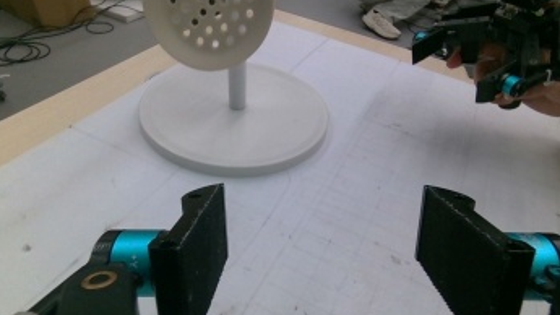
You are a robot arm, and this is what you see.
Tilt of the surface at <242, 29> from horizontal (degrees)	73
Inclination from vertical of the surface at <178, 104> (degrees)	90
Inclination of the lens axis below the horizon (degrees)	40
